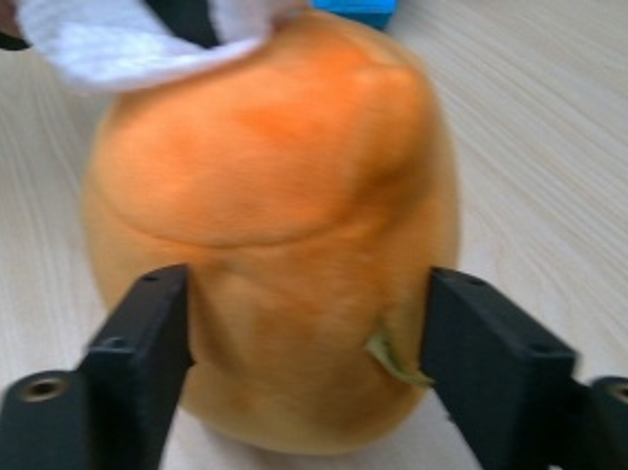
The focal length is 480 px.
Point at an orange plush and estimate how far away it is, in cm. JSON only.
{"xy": [272, 175], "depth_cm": 11.0}
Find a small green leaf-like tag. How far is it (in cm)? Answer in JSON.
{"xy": [377, 347], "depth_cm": 10.7}
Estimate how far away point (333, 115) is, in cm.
10.7
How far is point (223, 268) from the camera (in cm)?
11.6
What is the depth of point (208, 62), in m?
0.121
